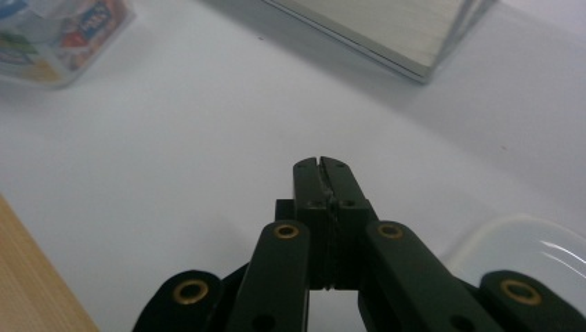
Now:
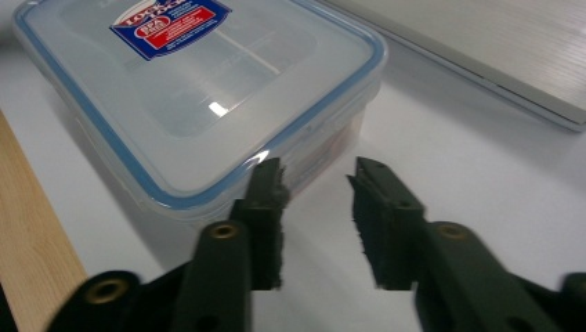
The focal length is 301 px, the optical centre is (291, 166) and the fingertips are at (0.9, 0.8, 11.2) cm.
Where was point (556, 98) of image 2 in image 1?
[407, 58]
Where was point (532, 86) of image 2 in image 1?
[390, 49]
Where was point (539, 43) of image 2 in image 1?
[400, 17]
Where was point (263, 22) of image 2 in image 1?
out of view
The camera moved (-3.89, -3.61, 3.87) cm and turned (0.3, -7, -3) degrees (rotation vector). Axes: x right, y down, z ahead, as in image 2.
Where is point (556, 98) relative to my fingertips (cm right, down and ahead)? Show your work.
In image 1: (407, 58)
Lens distortion: small
With the camera's turn undone = (407, 58) rotated by (-0.3, 7, 3) degrees = (457, 61)
Shift in x = 457 − 556 = -99 px
Pixels from centre = 457 − 291 = 166 px
Depth = (focal length × move right − pixels from centre × move ahead) ÷ shift = (301 × (-3.89) − 166 × 3.87) ÷ (-99) = (-1170.89 − 642.42) ÷ (-99) = -1813.31 ÷ (-99) = 18.3 cm
Right of the camera ≈ 16.3 cm
Down from the camera ≈ -4.2 cm
From the fingertips = (right, down, depth) − fingertips = (16.3, -4.2, 18.3) − (0.9, 0.8, 11.2) = (15.4, -5.0, 7.1) cm
Is that point where the fingertips would close? no
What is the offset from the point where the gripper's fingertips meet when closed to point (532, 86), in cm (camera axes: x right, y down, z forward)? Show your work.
In image 1: (390, 49)
Lens distortion: small
With the camera's turn undone = (390, 49) rotated by (-0.3, 7, 3) degrees = (439, 51)
Shift in x = 439 − 532 = -93 px
Pixels from centre = 439 − 291 = 148 px
Depth = (focal length × move right − pixels from centre × move ahead) ÷ shift = (301 × (-3.89) − 148 × 3.87) ÷ (-93) = (-1170.89 − 572.76) ÷ (-93) = -1743.65 ÷ (-93) = 18.7 cm
Right of the camera ≈ 15.2 cm
Down from the camera ≈ -5.0 cm
From the fingertips = (right, down, depth) − fingertips = (15.2, -5.0, 18.7) − (0.9, 0.8, 11.2) = (14.3, -5.8, 7.5) cm
Is that point where the fingertips would close? no
